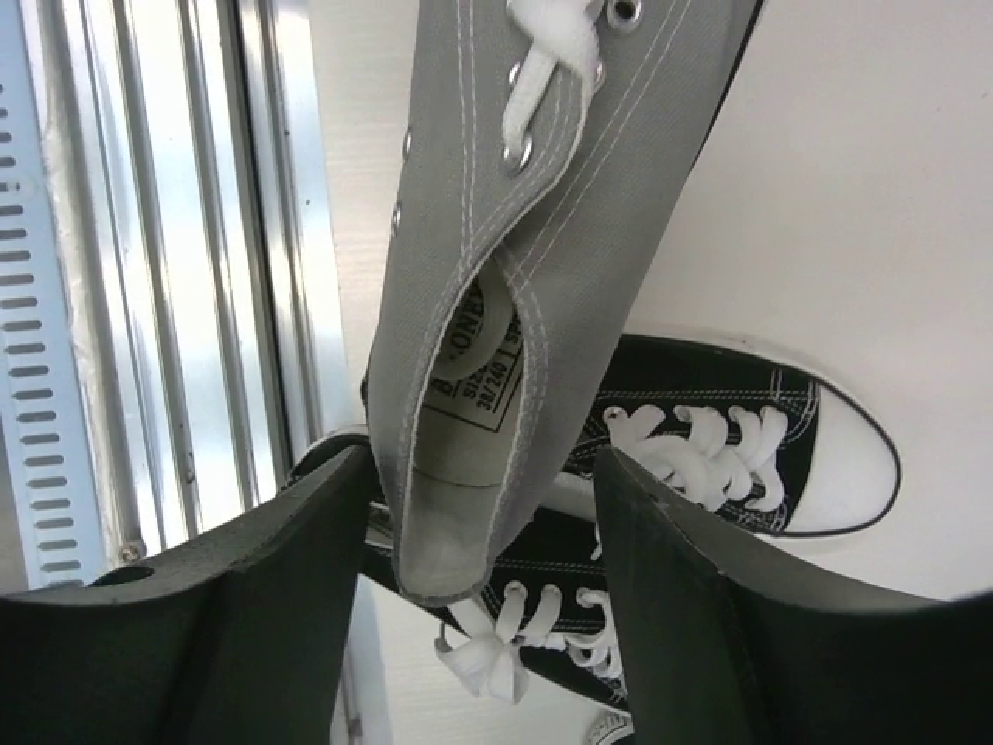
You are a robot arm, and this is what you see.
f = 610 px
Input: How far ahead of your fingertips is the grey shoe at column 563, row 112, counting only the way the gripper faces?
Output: Approximately 1.2 inches
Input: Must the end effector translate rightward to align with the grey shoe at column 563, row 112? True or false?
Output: True
